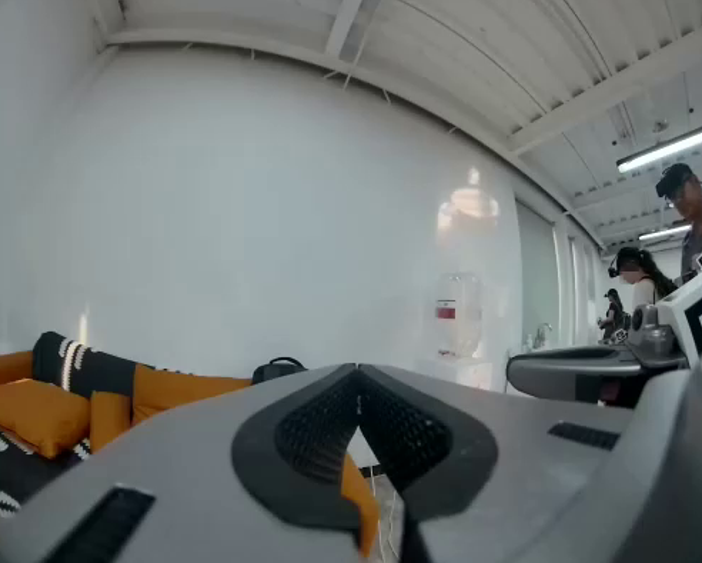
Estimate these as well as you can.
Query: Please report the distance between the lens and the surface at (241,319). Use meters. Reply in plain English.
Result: The estimated depth of the surface at (241,319) from the camera is 1.01 meters.
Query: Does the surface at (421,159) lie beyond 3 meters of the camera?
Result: No
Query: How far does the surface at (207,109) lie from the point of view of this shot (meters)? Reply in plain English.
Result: The surface at (207,109) sits 0.95 meters from the camera.
